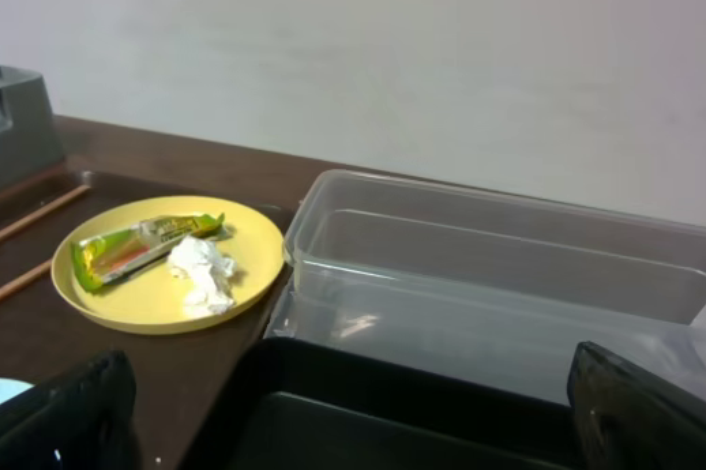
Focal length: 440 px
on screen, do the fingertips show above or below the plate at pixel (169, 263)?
below

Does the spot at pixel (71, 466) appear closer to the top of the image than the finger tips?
no

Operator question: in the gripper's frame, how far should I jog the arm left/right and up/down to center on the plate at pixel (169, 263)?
left: 13.9 cm, down: 10.5 cm

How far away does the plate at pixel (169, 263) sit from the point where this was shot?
35.2 cm

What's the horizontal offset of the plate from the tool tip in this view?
left: 13.9 cm

